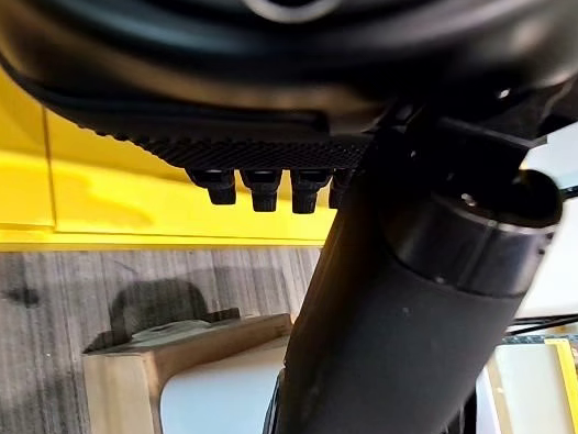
The estimated depth of the spot at pixel (317,177) from the camera is 13.8 centimetres.
The estimated depth of the spot at pixel (345,409) from the camera is 6.5 centimetres.
The estimated depth of the spot at pixel (424,387) from the camera is 6.1 centimetres.
The estimated depth of the spot at pixel (171,365) from the camera is 43.9 centimetres.
The estimated depth of the spot at pixel (438,405) from the camera is 6.3 centimetres.
The estimated depth of the spot at pixel (574,95) from the camera is 5.4 centimetres.
The scene depth at the spot at pixel (415,399) is 6.2 centimetres.
The distance of the spot at pixel (345,409) from the spot at pixel (424,387) is about 1.6 centimetres.
